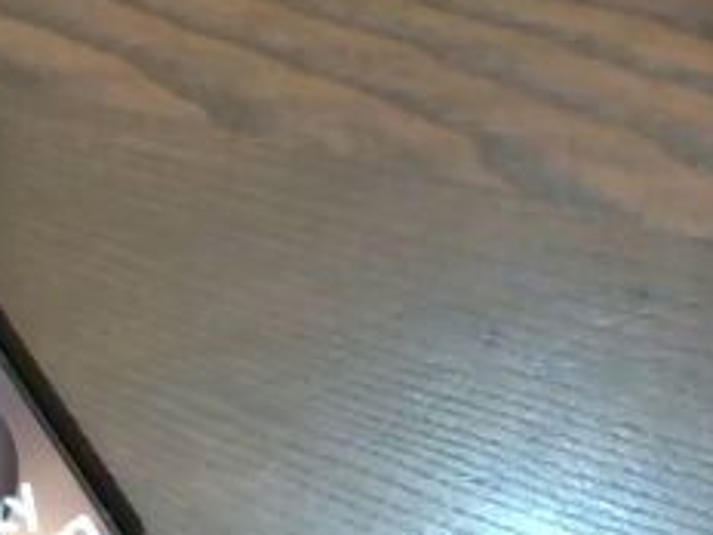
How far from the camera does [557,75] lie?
24.1 cm

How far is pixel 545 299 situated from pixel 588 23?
6.7 cm

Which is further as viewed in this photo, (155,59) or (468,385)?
(155,59)

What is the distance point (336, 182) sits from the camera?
26.8 cm

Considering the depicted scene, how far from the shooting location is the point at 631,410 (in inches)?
9.28

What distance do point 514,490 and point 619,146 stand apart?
0.089 meters

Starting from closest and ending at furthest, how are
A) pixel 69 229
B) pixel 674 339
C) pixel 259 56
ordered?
pixel 674 339, pixel 259 56, pixel 69 229

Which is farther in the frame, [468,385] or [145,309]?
[145,309]

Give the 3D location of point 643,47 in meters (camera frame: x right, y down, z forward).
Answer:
(0.068, -0.051, 0.233)

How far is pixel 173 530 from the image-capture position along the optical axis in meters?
0.295

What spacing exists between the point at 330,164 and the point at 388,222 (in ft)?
0.076

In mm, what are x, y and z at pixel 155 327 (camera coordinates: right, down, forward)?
(-59, 18, 295)

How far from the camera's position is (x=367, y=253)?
0.265 m

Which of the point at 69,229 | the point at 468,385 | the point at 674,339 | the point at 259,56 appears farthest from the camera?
the point at 69,229

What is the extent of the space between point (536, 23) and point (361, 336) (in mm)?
92

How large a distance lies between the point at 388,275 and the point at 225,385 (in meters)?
0.060

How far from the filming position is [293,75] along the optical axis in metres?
0.273

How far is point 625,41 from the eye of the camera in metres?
0.234

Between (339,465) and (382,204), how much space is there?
0.072m

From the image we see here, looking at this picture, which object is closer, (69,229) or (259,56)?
(259,56)

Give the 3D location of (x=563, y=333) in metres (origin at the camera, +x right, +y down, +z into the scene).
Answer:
(0.051, 0.016, 0.243)

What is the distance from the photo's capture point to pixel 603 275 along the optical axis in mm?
238

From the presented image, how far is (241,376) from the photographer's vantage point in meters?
0.283
